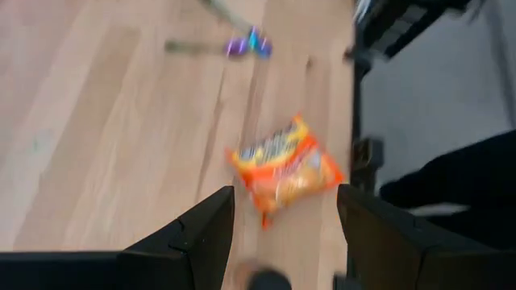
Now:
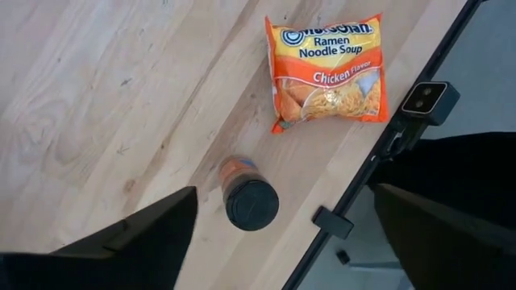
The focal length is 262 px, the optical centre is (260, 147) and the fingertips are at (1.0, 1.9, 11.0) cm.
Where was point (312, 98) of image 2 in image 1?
[280, 188]
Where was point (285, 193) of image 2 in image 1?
[297, 273]
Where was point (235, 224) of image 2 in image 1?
out of view
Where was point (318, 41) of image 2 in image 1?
[265, 149]
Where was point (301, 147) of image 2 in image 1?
[292, 229]
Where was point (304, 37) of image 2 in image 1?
[255, 151]
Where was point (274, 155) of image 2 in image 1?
[274, 246]
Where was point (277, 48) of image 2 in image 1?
[240, 166]
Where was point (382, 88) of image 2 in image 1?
[327, 158]
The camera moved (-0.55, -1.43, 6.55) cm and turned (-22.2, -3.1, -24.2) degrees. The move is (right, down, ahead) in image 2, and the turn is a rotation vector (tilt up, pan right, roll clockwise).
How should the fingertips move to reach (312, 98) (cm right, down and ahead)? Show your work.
In image 1: (280, 188)
Lens distortion: small
Corrected for the turn = (280, 188) rotated by (22.2, 3.1, 24.2) degrees = (297, 96)
Disparity in x = 297 - 312 = -15 px
Pixels from centre = 297 - 260 = 37 px
Depth = (focal length * move right - pixels from centre * move ahead) / disparity = (262 * (-0.55) - 37 * 6.55) / (-15) = (-144.1 - 242.35) / (-15) = -386.45 / (-15) = 25.8 cm
Right of the camera = (x - centre x) * depth / focal length = (312 - 260) * 25.8 / 262 = 5.1 cm
Down from the camera = (y - centre y) * depth / focal length = (98 - 147) * 25.8 / 262 = -4.8 cm
Offset = (right, down, depth) - fingertips = (5.1, -4.8, 25.8) - (1.0, 1.9, 11.0) = (4.1, -6.7, 14.8) cm
Would closing now pinch that exact spot? no
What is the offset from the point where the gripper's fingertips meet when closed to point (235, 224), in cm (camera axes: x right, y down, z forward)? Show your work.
In image 1: out of view, so can't triangulate
Depth by eye: about 21.3 cm
Right of the camera = (x - centre x) * depth / focal length = (235 - 260) * 21.3 / 262 = -2.0 cm
Down from the camera = (y - centre y) * depth / focal length = (224 - 147) * 21.3 / 262 = 6.3 cm
Offset = (right, down, depth) - fingertips = (-2.0, 6.3, 21.3) - (1.0, 1.9, 11.0) = (-3.0, 4.4, 10.3) cm
Would closing now pinch that exact spot? no
